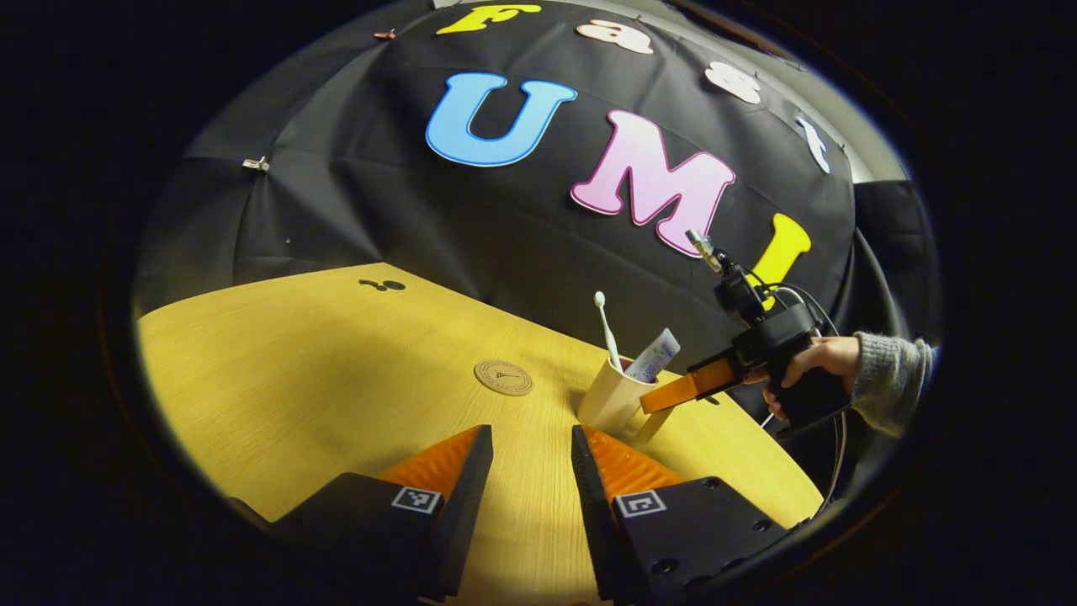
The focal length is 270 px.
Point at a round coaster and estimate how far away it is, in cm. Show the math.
Position in the image: (499, 375)
Edge pixels: (474, 366), (532, 388)
Apparent size = √((532 − 474)² + (388 − 366)²) = 62 px
Real size ≈ 9.5 cm
Depth = focal length × real size ÷ apparent size = 270 × 9.5 ÷ 62 = 41.4 cm
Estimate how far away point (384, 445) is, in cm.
18.7
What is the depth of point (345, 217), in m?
0.547
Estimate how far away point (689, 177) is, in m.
0.480
